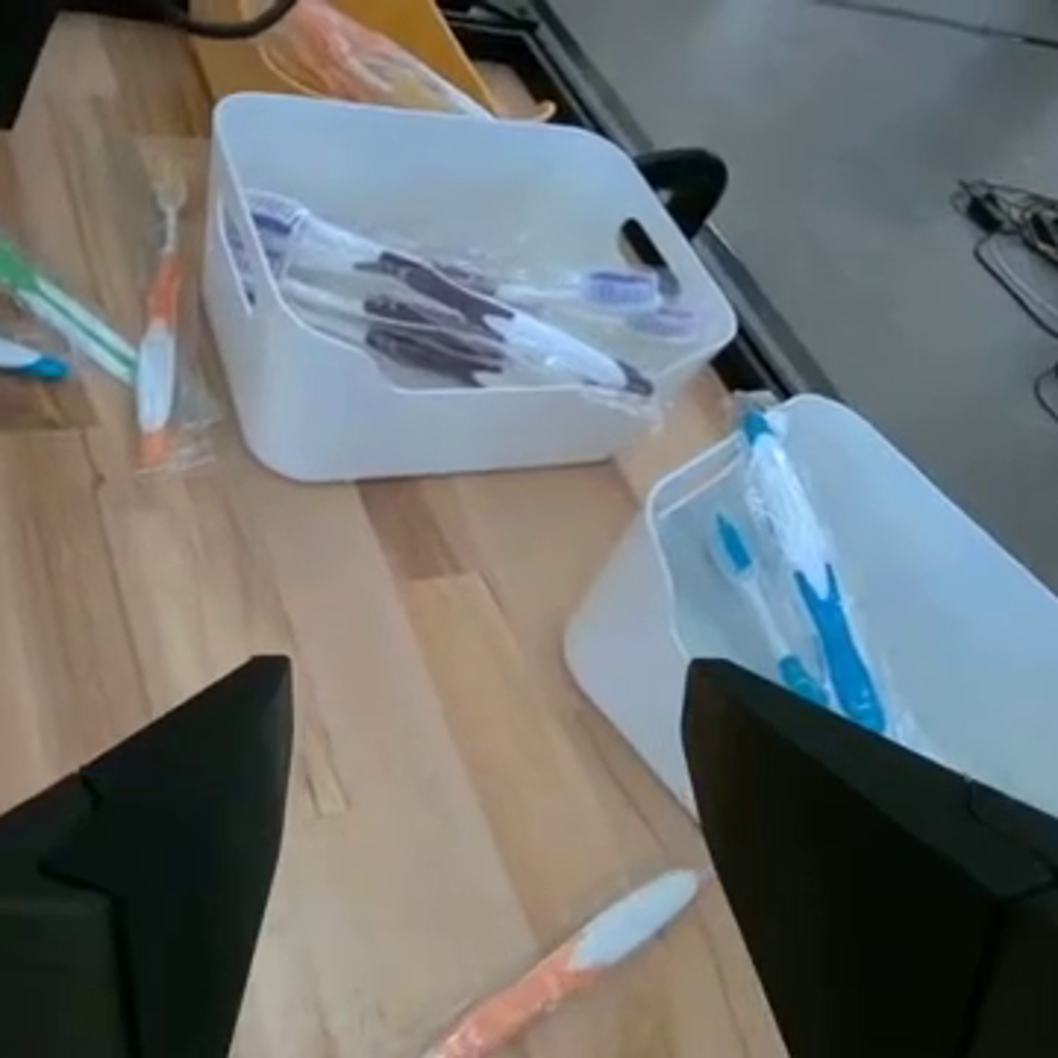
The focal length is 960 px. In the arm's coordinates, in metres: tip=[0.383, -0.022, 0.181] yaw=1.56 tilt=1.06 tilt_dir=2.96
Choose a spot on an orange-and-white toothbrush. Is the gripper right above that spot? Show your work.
Orange-and-white toothbrush: pixel (639, 915)
Spot straight below the gripper: (219, 1036)
Offset right in the image ≈ 0.130 m
Offset up in the image ≈ 0.043 m
Image right, in the arm's axes = (cos(yaw), sin(yaw)) = (cos(1.56), sin(1.56)) = (0.011, 1.000)
Image up, in the arm's axes = (-sin(yaw), cos(yaw)) = (-1.000, 0.011)
Move = offset right × image right + offset up × image up = 0.130 × (0.011, 1.000) + 0.043 × (-1.000, 0.011) = (-0.042, 0.130) m
Target = tip + move = (0.383, -0.022) + (-0.042, 0.130) = (0.341, 0.108) m
Distance to move = √((-0.042)² + 0.130²) = 0.137 m
Lined up (within 0.02 m)? 0.137 ≥ 0.02, so no
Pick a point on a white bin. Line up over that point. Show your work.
White bin: pixel (1035, 709)
Spot straight below the gripper: (219, 1036)
Offset right in the image ≈ 0.285 m
Offset up in the image ≈ 0.120 m
Image right, in the arm's axes = (cos(yaw), sin(yaw)) = (cos(1.56), sin(1.56)) = (0.011, 1.000)
Image up, in the arm's axes = (-sin(yaw), cos(yaw)) = (-1.000, 0.011)
Move = offset right × image right + offset up × image up = 0.285 × (0.011, 1.000) + 0.120 × (-1.000, 0.011) = (-0.117, 0.286) m
Target = tip + move = (0.383, -0.022) + (-0.117, 0.286) = (0.266, 0.264) m
Distance to move = √((-0.117)² + 0.286²) = 0.309 m
Already lined up (within 0.02 m)? 0.309 ≥ 0.02, so no
